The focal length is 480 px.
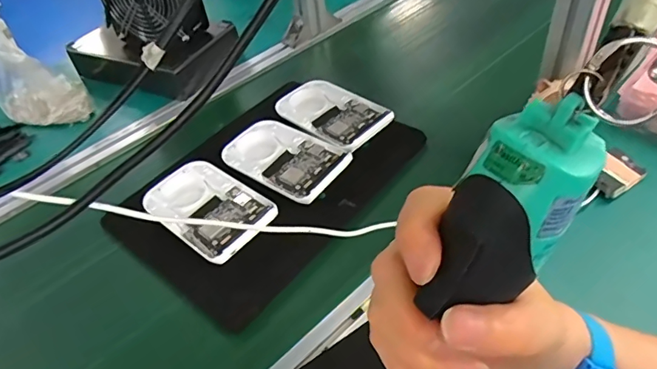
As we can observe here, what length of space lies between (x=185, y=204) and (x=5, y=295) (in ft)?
2.10

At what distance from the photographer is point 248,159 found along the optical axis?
24.18 inches

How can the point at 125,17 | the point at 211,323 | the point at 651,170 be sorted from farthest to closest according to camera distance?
the point at 125,17 → the point at 651,170 → the point at 211,323

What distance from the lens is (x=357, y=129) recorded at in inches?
24.96

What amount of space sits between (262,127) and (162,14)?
0.26 metres

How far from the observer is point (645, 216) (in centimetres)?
52.4

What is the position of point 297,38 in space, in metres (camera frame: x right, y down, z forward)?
(-0.053, -0.251, 0.833)

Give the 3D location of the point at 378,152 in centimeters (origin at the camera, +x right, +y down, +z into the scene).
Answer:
(6.8, -4.4, 65.5)

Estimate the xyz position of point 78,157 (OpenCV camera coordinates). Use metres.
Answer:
(-0.355, -0.038, 0.687)

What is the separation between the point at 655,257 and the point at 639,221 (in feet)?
0.16

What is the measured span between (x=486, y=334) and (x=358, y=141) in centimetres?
43.7

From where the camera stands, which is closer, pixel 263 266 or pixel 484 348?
pixel 484 348

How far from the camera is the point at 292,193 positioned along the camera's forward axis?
558mm

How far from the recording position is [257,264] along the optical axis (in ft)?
1.65

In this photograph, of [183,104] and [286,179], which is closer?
[286,179]

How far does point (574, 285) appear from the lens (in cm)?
58.2

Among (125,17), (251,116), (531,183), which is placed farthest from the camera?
(125,17)

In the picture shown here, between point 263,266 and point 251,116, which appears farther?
point 251,116

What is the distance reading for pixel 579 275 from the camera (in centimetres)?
57.7

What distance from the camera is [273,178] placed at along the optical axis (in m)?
0.59

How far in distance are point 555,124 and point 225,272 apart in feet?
1.32

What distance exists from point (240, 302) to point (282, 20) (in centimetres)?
64.9

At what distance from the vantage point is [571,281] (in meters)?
0.58
